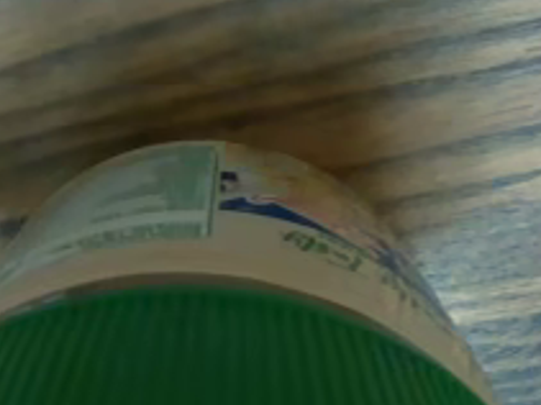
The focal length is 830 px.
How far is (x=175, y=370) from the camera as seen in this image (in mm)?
62

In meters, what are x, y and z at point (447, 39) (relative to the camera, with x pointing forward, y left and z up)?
(0.121, -0.025, 0.023)

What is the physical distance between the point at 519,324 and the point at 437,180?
0.027 metres

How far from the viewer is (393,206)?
0.419 ft

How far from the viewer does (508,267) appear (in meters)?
0.131

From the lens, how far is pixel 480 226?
0.129 meters

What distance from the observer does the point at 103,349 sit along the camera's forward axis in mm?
64

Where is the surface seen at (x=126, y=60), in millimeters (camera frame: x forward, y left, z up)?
(120, 21, 21)

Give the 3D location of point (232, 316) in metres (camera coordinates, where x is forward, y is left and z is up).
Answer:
(0.070, 0.003, -0.010)

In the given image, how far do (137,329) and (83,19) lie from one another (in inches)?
2.58

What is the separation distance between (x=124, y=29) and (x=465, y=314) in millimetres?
68

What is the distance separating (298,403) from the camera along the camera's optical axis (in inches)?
2.41

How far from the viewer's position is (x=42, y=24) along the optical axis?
4.67 inches

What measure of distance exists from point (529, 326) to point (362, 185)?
0.115ft

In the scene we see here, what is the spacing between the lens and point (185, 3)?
0.389 ft

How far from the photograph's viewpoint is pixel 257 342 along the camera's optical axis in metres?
0.067
